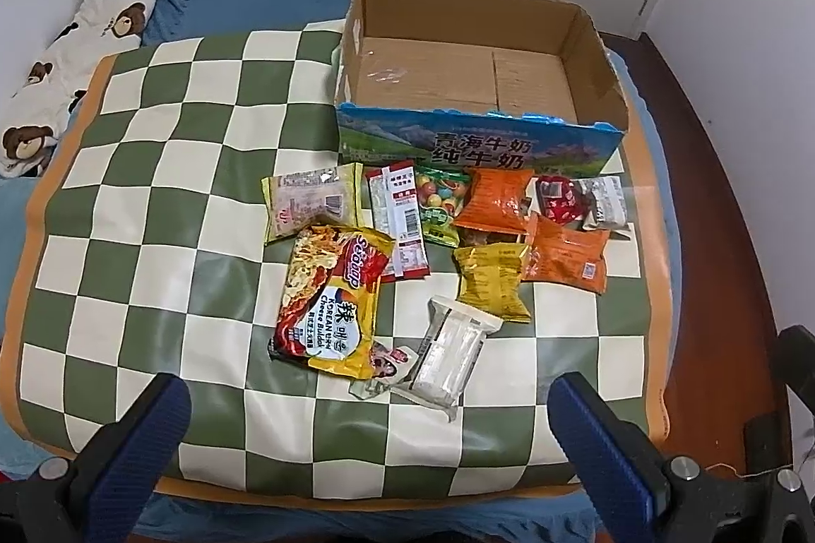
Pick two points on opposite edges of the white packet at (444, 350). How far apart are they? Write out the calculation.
Physical size ≈ 9.9 cm
Endpoints: (418, 403), (468, 305)
Apparent size = sqrt((468 - 418)^2 + (403 - 305)^2) = 110 px
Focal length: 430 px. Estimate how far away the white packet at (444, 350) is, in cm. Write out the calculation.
Depth = focal length * physical size / apparent size = 430 * 9.9 / 110 = 38.7 cm
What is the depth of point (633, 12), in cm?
161.5
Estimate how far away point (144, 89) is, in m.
0.51
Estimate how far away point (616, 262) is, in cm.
40.8
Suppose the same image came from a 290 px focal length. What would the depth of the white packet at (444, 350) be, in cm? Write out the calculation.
Depth = focal length * physical size / apparent size = 290 * 9.9 / 110 = 26.1 cm
